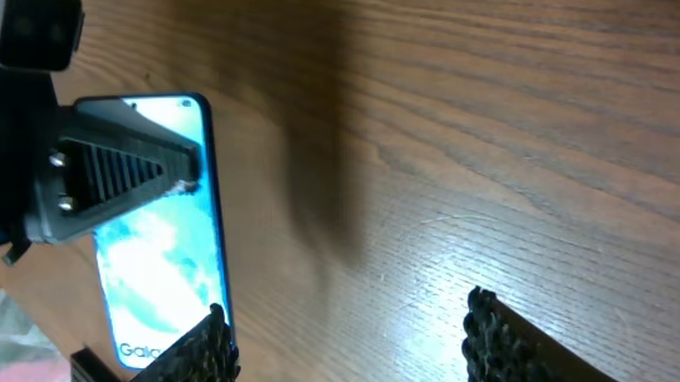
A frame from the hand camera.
more remote of the surface at 179,35 and the surface at 53,259: the surface at 53,259
viewer distance to the surface at 164,297: 8.7 inches
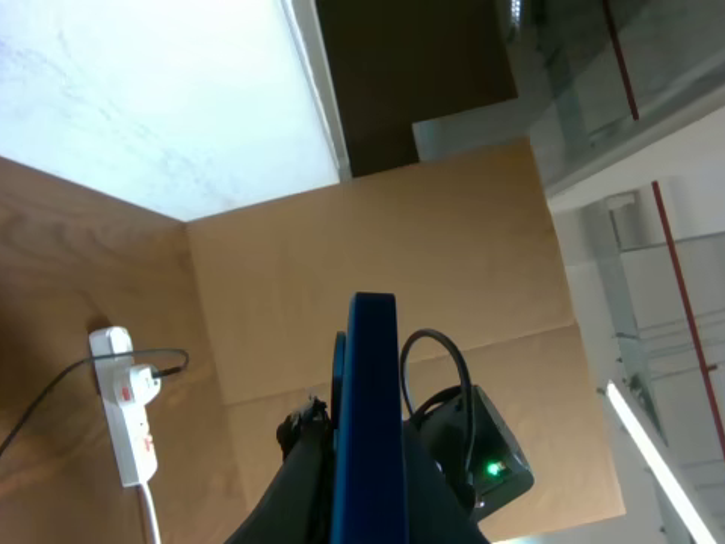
more remote of the surface at 533,23 and the surface at 191,253: the surface at 533,23
viewer distance to the surface at 266,189: 37.4 inches
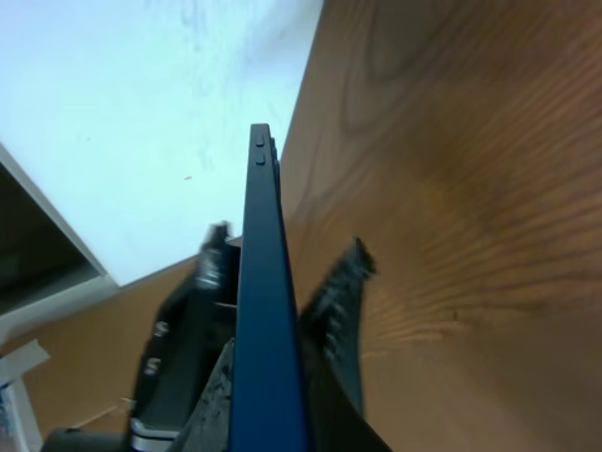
more remote of the surface at 183,183 and the surface at 417,199: the surface at 183,183
viewer distance to the surface at 158,166: 21.5 inches
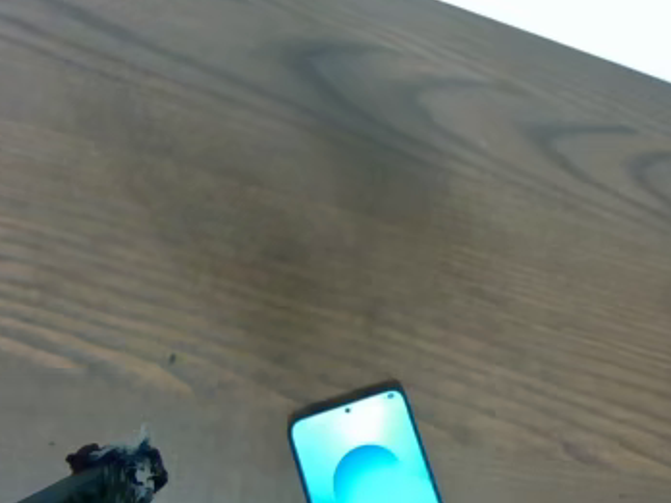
viewer distance to the surface at 186,417: 14.9 inches
